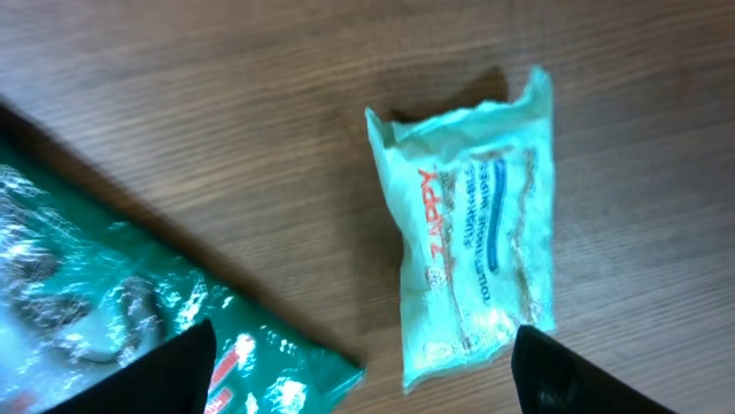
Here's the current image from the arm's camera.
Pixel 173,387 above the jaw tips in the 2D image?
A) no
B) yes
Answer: A
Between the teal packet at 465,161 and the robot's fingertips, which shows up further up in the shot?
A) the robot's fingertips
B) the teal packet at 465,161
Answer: B
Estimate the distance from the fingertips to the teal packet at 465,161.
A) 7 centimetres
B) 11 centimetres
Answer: A
